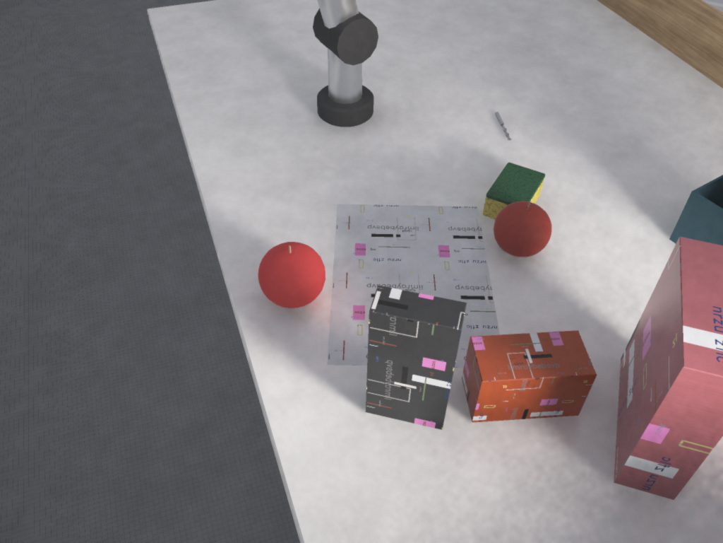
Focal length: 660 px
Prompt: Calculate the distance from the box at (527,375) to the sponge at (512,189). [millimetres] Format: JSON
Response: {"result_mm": 360}

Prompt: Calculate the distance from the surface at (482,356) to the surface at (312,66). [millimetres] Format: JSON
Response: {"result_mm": 794}

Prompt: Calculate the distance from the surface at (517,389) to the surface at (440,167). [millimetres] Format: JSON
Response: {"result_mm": 471}

